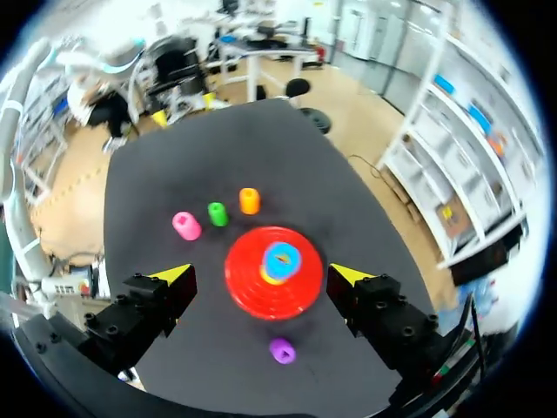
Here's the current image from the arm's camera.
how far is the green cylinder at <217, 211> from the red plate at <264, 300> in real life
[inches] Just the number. 6.8
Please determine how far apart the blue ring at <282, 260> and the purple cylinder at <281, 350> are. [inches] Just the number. 5.8
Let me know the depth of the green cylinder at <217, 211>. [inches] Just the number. 12.4
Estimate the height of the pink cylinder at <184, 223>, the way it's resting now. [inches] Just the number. 2.1
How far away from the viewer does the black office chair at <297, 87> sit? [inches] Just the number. 42.6
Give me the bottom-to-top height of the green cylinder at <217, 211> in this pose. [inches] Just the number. 2.1
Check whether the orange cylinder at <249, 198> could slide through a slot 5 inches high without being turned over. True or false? True
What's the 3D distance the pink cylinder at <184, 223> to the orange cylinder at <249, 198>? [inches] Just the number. 4.9
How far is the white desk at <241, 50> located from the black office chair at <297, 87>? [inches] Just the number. 22.6
